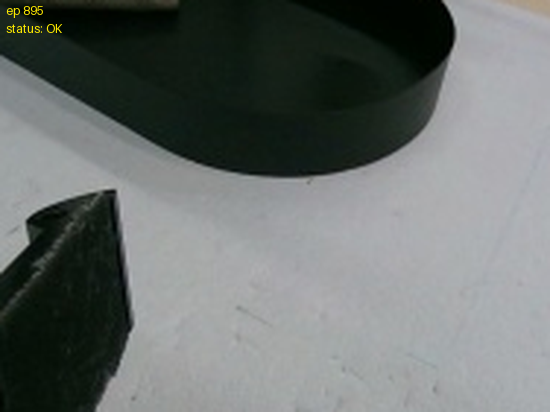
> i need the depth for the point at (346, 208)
23.7 cm
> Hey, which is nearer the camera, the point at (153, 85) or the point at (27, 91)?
The point at (153, 85)
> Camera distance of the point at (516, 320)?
20.3 cm
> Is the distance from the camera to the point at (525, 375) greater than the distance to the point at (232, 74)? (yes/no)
No
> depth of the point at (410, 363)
18.8 cm
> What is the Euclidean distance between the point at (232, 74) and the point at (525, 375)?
18.3 cm
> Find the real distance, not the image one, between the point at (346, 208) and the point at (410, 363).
6.9 cm
